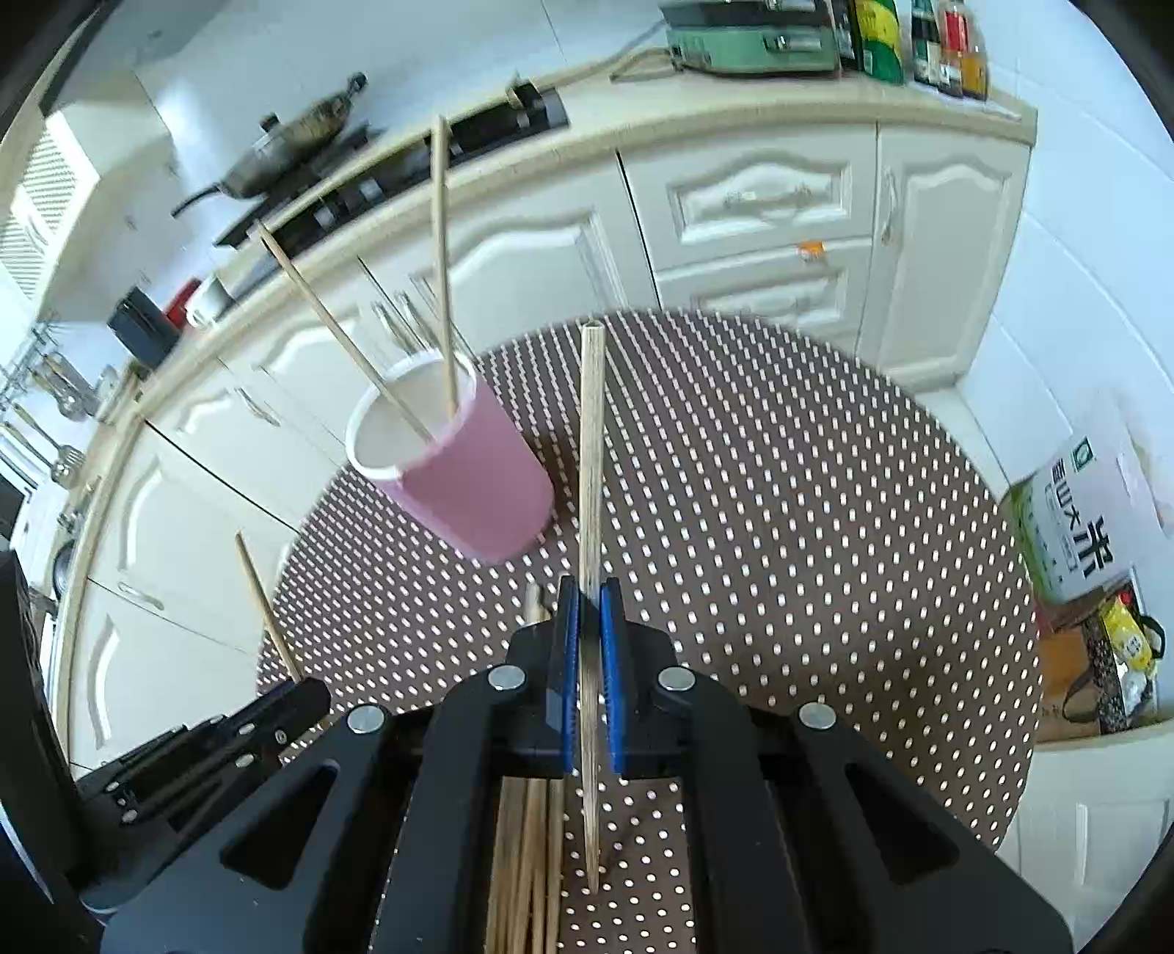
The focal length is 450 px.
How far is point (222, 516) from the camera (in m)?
0.940
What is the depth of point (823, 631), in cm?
20.0
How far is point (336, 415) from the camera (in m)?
0.840
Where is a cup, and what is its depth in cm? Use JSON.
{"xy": [470, 485], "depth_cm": 21.7}
